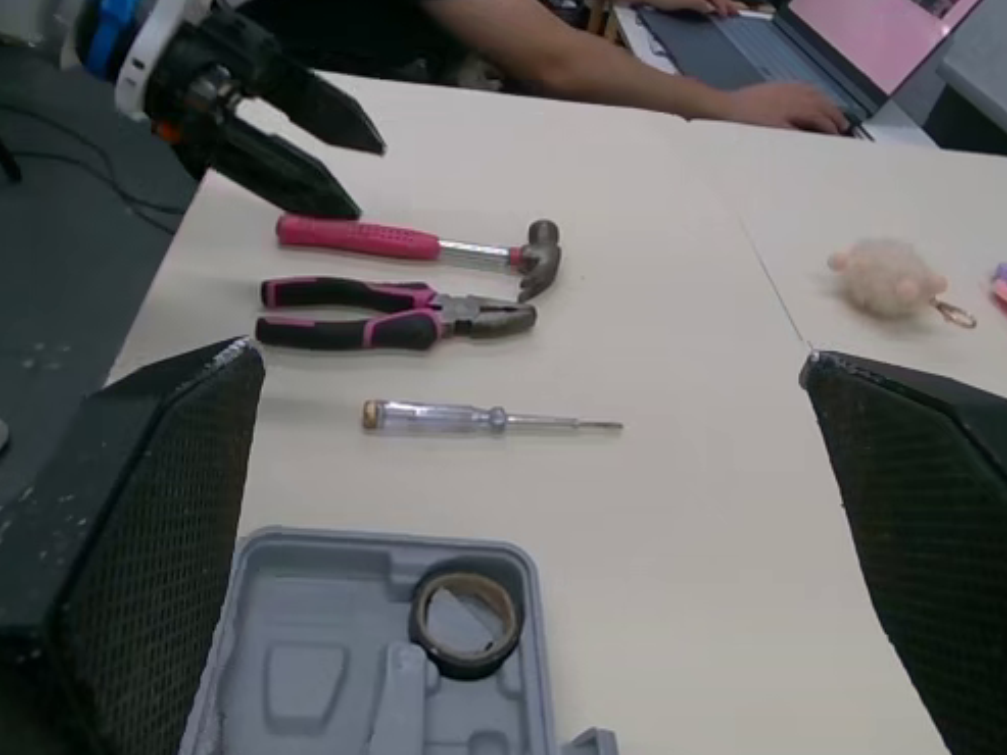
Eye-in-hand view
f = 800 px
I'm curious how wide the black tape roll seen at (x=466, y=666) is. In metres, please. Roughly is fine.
0.04 metres
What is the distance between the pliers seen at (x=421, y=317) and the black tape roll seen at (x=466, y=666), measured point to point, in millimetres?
193 millimetres
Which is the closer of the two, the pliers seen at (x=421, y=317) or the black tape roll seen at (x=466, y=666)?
The black tape roll
